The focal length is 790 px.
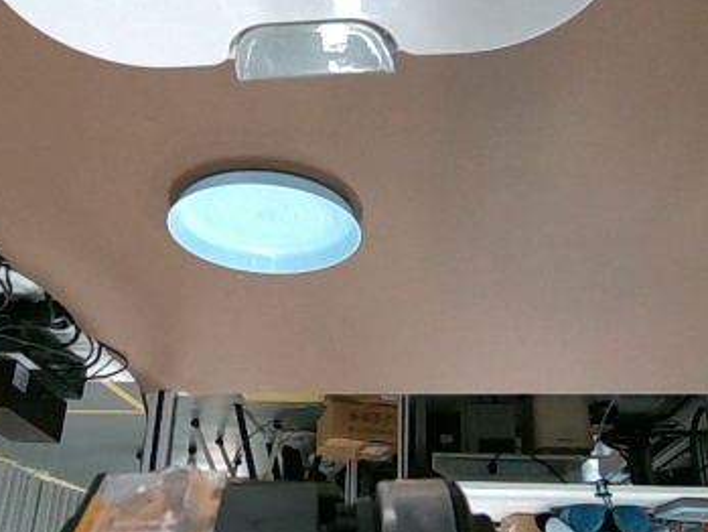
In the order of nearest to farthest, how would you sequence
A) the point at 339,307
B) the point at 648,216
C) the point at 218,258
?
the point at 648,216 < the point at 218,258 < the point at 339,307

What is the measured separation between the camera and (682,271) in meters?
0.841

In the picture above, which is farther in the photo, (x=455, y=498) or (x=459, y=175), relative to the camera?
(x=459, y=175)

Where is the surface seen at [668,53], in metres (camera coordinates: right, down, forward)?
(0.212, -0.143, 0.531)

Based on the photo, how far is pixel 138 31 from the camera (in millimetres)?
306

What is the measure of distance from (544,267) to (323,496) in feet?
2.443

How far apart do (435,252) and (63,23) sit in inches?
22.24

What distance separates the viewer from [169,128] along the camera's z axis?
2.073 ft

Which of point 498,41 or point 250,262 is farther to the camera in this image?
point 250,262

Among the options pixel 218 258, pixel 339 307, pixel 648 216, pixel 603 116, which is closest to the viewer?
pixel 603 116

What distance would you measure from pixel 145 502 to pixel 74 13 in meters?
0.227

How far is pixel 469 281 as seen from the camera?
889 millimetres

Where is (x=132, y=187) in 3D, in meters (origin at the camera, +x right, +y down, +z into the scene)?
(-0.205, -0.073, 0.721)

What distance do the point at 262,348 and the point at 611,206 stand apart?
0.573 m

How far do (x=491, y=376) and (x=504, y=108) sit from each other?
68.3 cm

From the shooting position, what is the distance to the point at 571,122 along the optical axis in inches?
23.84

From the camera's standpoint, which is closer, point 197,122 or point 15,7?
point 15,7

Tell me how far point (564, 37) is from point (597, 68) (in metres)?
0.042

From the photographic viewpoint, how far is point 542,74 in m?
0.555

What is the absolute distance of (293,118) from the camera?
614 mm

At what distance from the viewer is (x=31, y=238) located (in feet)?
2.718

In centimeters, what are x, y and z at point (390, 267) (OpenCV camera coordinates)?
(3.9, 0.1, 86.2)

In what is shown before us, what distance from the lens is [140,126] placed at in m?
0.630
